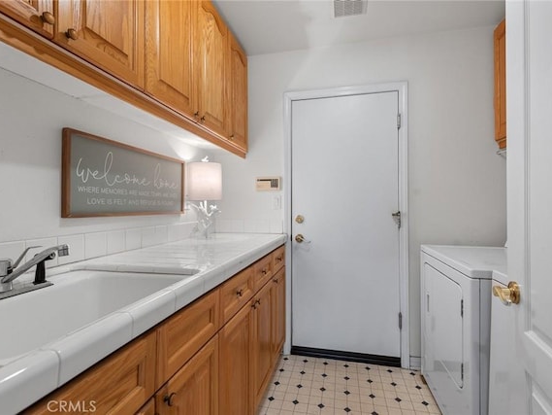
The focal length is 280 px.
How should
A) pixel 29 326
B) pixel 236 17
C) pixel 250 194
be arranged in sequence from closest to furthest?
pixel 29 326, pixel 236 17, pixel 250 194

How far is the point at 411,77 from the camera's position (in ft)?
6.73

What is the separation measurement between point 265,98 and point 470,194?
1.73 meters

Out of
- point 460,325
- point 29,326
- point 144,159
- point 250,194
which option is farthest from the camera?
point 250,194

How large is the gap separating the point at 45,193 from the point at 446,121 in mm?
2360

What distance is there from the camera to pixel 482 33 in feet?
6.37

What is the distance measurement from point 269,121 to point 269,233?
0.93 metres

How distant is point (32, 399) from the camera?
1.35 feet

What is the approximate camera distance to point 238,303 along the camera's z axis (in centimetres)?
124

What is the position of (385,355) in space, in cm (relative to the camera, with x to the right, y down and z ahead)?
(82, 111, 207)

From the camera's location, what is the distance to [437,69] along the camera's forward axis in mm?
2014

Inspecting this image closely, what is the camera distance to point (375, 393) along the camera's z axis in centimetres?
175

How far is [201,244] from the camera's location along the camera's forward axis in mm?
1699

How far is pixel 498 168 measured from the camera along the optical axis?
6.25 ft

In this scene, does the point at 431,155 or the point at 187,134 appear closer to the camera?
the point at 187,134

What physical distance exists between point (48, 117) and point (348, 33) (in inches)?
76.6

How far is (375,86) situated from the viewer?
209cm

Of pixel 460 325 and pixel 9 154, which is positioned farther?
pixel 460 325

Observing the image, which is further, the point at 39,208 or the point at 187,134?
the point at 187,134

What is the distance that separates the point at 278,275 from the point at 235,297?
0.82 metres

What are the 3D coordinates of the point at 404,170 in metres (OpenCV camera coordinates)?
(0.94, -0.27, 2.03)

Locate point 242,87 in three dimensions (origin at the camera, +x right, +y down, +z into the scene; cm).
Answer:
(-27, -94, 221)

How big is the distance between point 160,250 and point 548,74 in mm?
1591
